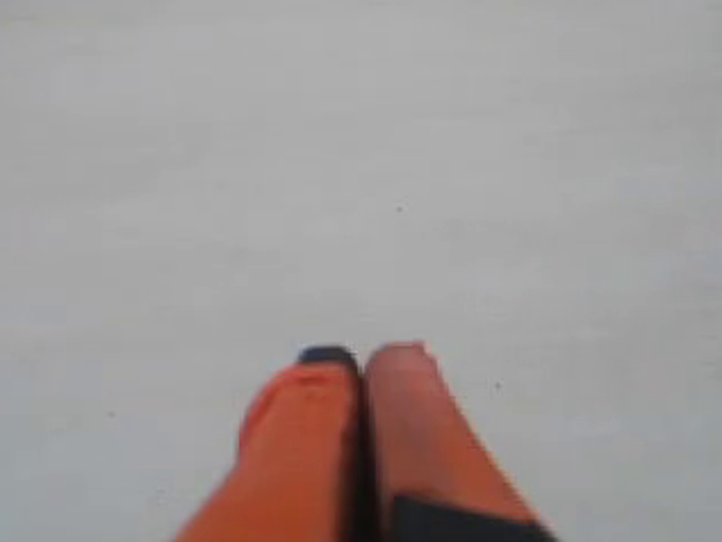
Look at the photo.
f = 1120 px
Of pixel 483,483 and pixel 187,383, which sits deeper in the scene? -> pixel 187,383
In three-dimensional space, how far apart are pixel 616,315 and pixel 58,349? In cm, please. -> 20.2
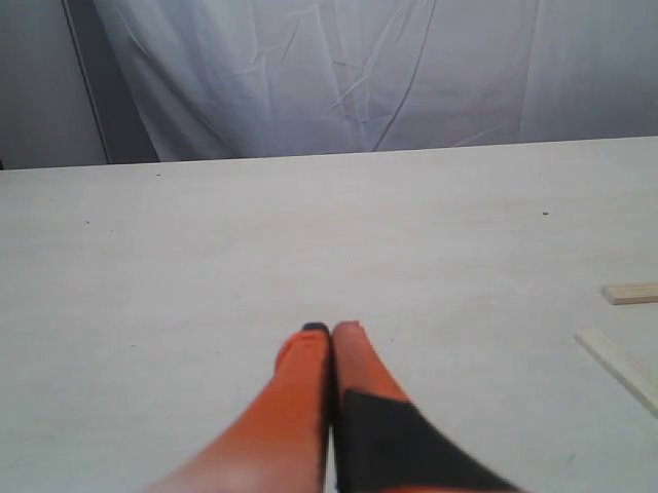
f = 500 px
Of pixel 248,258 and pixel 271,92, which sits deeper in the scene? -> pixel 271,92
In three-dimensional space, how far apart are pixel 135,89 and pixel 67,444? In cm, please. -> 66.4
